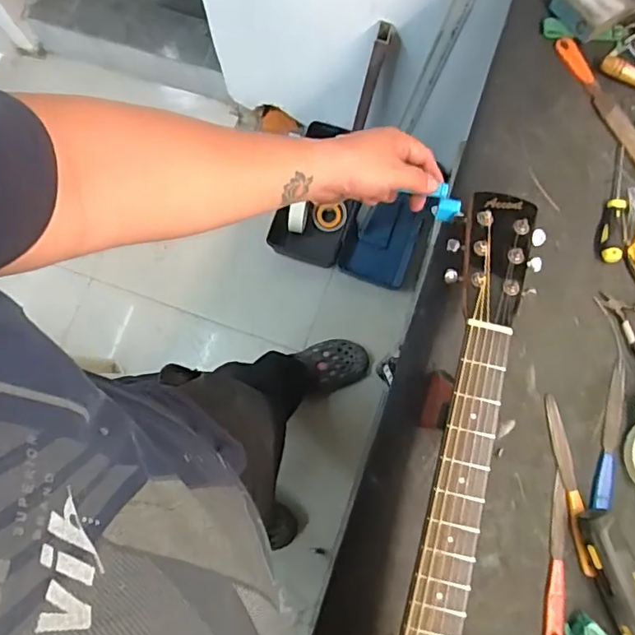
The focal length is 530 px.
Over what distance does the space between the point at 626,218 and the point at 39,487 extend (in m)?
0.665

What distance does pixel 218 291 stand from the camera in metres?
1.426

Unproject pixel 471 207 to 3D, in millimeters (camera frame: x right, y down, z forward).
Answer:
(171, -122, 591)

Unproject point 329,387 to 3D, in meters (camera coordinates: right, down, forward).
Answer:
(0.030, 0.173, 1.321)

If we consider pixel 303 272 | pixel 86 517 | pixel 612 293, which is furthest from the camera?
pixel 303 272

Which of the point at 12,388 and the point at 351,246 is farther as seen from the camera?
the point at 351,246

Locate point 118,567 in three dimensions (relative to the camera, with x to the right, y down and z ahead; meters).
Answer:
(-0.089, 0.113, 0.238)

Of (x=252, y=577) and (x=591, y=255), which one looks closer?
(x=252, y=577)

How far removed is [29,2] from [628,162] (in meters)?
1.580

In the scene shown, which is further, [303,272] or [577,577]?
[303,272]

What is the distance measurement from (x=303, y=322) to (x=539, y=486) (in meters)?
0.924

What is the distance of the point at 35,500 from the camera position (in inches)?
7.50

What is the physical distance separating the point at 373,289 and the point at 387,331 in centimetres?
12.1

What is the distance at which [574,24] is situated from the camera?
672 millimetres

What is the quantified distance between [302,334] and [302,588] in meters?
0.628

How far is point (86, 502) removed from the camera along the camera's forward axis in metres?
0.224

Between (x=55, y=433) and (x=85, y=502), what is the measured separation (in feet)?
0.123

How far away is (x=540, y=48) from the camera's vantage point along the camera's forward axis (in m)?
0.694

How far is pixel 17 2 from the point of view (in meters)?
1.379

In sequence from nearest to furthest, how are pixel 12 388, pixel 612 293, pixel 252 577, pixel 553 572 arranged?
pixel 12 388
pixel 252 577
pixel 553 572
pixel 612 293

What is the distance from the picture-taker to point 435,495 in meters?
0.482

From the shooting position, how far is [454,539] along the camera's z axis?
1.547 feet

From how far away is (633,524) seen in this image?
0.569m
